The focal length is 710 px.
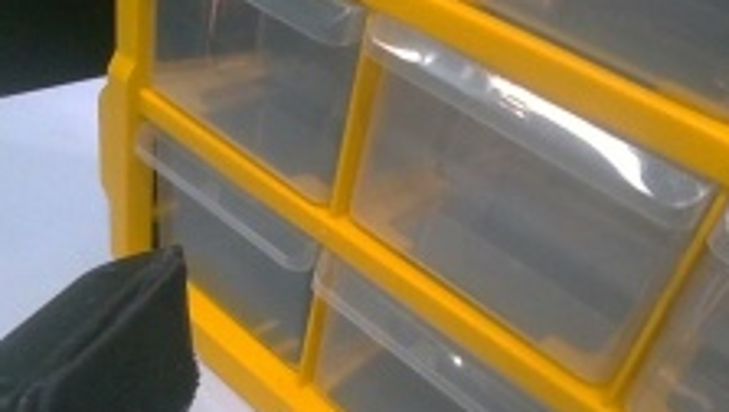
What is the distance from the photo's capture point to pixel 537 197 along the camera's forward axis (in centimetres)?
21.6

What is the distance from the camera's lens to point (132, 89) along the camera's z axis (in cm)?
33.2

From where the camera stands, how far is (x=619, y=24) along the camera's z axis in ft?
0.61

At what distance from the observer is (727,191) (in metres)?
0.17

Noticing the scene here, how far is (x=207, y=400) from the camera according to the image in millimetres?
342

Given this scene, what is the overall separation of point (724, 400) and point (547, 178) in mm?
81

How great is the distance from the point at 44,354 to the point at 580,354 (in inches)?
7.25

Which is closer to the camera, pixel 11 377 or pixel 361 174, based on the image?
pixel 11 377

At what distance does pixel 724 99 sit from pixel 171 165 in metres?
0.24

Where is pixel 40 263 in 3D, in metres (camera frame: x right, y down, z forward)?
(-0.177, 0.032, 0.402)

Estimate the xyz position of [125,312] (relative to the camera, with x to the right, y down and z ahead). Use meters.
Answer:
(-0.026, 0.012, 0.080)

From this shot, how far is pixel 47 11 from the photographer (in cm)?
55.7

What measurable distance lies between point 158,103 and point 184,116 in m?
0.02

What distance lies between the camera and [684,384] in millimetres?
197

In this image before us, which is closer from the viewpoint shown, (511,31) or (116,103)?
(511,31)

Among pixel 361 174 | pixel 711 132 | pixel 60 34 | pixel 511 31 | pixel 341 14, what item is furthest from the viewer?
pixel 60 34

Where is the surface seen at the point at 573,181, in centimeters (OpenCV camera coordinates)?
(6.2, -0.7, 20.6)

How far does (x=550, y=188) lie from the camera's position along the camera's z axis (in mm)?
212

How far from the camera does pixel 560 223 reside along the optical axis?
0.21m

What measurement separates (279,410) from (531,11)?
0.698 feet

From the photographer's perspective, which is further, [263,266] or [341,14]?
[263,266]

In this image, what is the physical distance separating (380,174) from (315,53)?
0.05m

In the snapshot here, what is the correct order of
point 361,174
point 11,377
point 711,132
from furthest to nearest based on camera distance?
point 361,174
point 711,132
point 11,377
